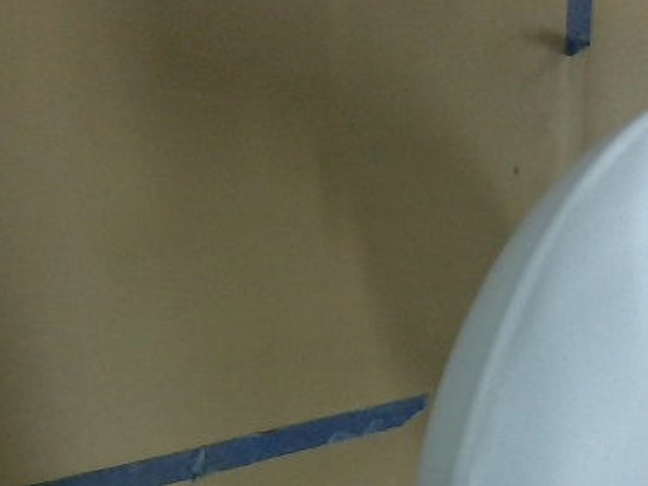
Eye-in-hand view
- distance from the surface at column 645, row 343 to the surface at column 541, row 227: 0.070 m
- spatial distance the surface at column 169, row 219 to the surface at column 167, row 89: 0.035 m
- depth separation the surface at column 481, row 309 to the surface at column 167, row 89: 0.077 m
- far object the surface at column 169, row 219 vs the surface at column 502, row 442: The surface at column 169, row 219
- camera-to-surface at column 645, row 343 distance: 0.197 m
